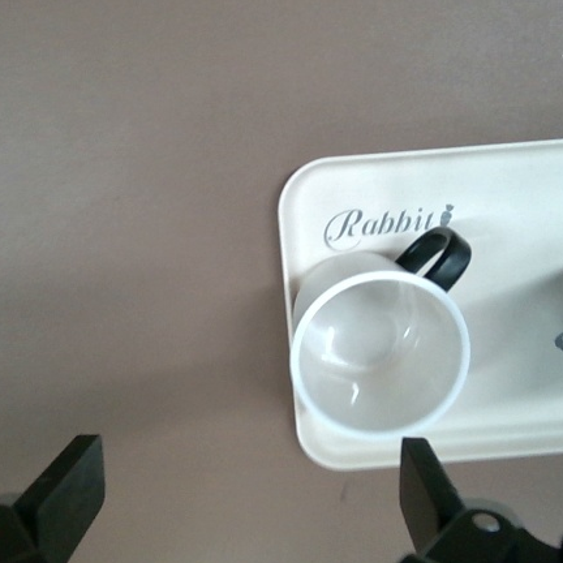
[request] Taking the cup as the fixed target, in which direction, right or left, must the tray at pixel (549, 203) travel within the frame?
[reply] left
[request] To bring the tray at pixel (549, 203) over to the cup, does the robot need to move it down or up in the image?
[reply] down
